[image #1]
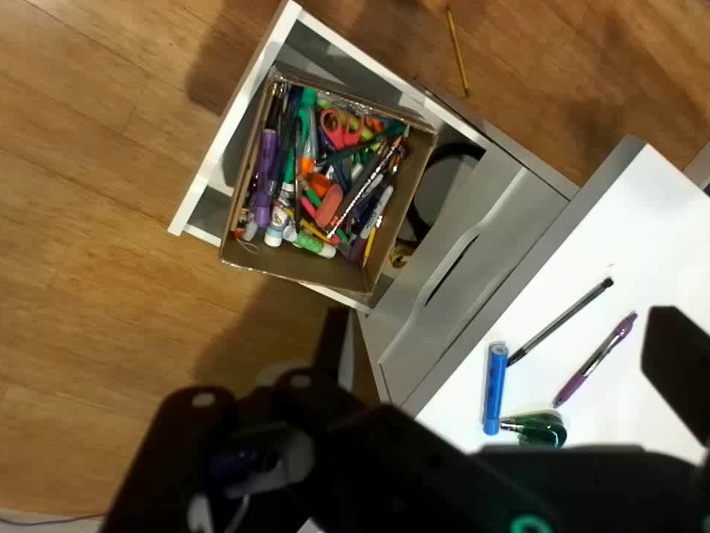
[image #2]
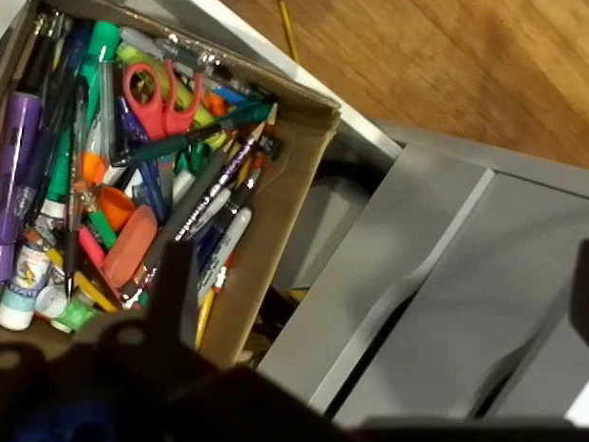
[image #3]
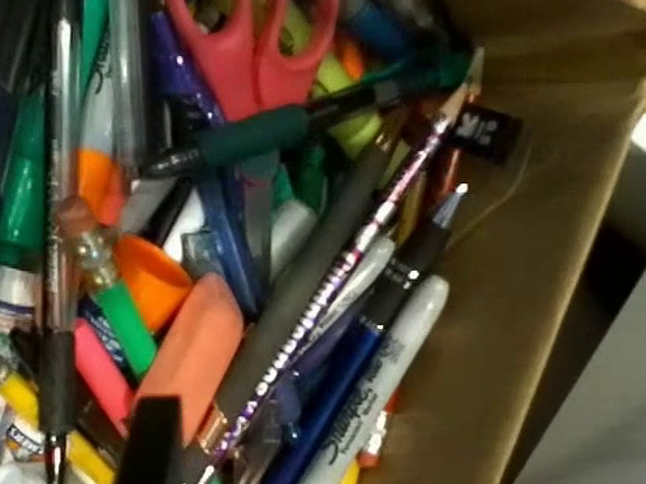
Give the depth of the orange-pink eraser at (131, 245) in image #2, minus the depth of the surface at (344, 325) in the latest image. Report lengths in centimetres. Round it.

15 cm

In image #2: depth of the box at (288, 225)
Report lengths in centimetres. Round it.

46 cm

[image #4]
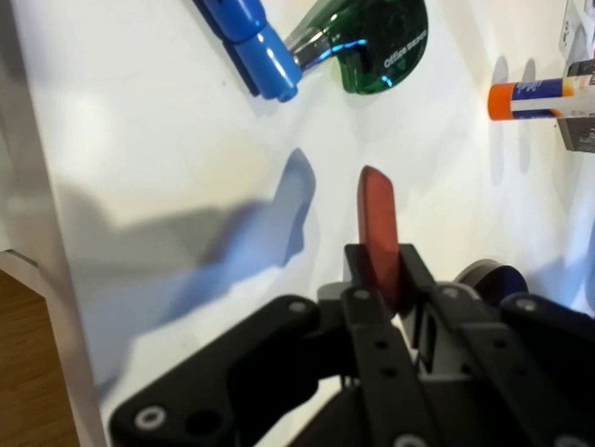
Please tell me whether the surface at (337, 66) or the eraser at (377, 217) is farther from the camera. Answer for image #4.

The surface at (337, 66)

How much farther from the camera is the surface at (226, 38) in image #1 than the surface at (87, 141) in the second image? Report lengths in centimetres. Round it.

62 cm

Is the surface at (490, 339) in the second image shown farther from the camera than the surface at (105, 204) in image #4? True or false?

True

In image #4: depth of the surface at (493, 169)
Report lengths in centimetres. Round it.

37 cm

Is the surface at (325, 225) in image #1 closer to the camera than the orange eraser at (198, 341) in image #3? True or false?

False

